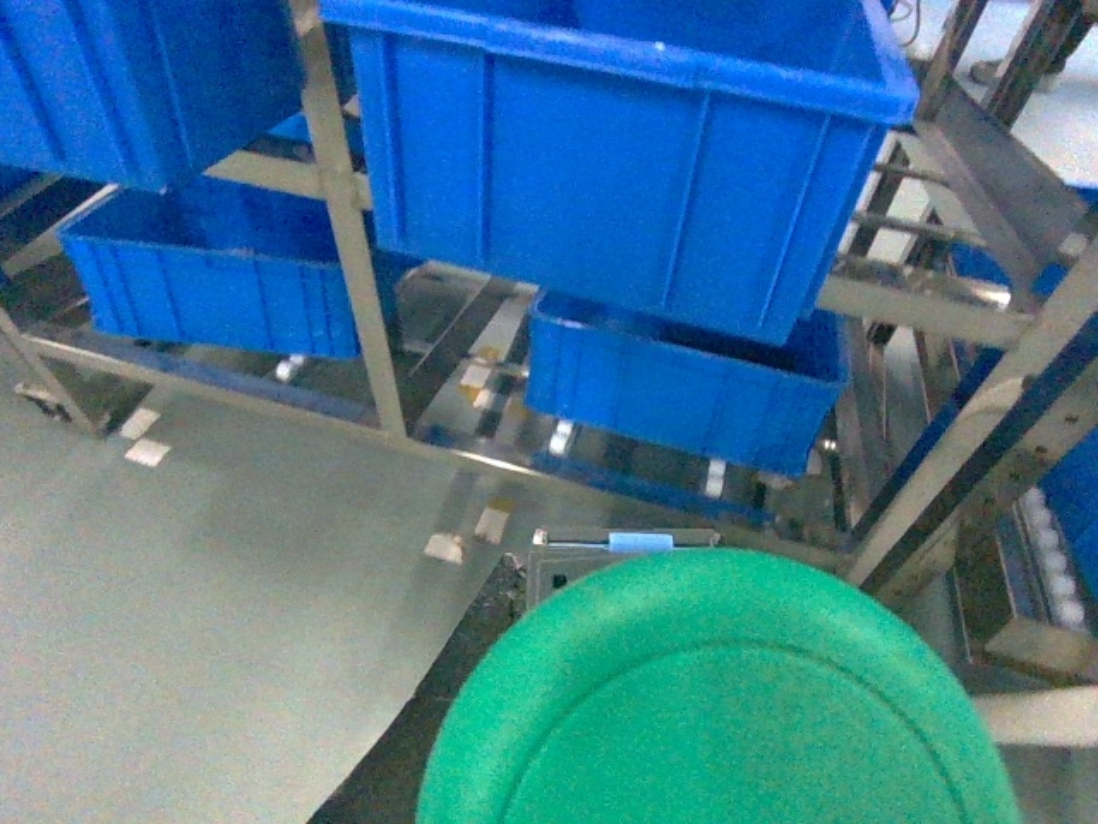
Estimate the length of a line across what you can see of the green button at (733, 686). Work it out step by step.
Real size ~ 5.6 cm
Edges: (464, 686), (961, 686)
Size in the image = 961 - 464 = 497 px
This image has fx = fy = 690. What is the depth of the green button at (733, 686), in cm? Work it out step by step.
Distance = focal length * real size / size in the image = 690 * 5.6 / 497 = 7.8 cm
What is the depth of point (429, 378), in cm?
105.0
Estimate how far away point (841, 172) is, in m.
0.391
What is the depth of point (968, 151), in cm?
93.7
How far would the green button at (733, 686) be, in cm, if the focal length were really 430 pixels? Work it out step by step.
Distance = focal length * real size / size in the image = 430 * 5.6 / 497 = 4.8 cm
